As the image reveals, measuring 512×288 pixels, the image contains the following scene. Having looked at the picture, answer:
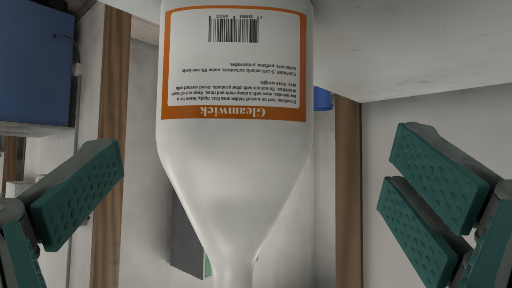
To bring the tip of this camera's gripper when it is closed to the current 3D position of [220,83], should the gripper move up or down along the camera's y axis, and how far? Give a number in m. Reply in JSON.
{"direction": "up", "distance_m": 0.045}

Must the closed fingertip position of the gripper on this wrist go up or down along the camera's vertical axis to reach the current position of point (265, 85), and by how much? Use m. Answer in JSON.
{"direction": "up", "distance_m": 0.044}

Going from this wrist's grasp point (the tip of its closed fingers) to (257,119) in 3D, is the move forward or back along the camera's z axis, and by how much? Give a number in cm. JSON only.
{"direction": "forward", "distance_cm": 4.3}

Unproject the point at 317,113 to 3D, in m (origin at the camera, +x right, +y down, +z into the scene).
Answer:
(0.860, -0.426, 4.081)

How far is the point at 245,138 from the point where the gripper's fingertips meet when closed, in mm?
45

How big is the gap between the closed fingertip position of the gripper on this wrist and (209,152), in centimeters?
5.1

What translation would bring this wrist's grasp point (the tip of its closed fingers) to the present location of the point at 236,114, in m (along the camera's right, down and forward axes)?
(-0.011, -0.026, 0.043)

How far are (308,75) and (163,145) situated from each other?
102mm

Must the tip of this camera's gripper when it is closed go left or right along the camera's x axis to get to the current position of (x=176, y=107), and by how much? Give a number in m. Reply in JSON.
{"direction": "left", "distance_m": 0.047}

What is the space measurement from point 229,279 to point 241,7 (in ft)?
0.55

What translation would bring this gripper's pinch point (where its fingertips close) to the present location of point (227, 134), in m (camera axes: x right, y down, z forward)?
(-0.016, -0.014, 0.042)

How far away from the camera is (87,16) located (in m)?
1.73

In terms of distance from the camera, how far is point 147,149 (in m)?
2.31

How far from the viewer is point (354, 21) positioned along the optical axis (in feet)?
0.75

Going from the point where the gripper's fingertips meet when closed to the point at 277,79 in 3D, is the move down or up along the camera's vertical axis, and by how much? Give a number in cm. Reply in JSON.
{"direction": "up", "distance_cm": 4.8}

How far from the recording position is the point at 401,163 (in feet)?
0.39

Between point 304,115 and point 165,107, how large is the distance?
8.6cm

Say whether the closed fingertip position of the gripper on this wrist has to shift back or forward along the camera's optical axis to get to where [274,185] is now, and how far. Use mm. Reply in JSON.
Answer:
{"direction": "forward", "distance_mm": 49}

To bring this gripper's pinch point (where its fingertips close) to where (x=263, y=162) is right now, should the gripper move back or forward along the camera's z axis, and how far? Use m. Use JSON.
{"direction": "forward", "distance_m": 0.044}

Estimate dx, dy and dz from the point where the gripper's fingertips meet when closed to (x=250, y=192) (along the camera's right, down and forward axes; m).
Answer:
(-0.003, 0.021, 0.048)
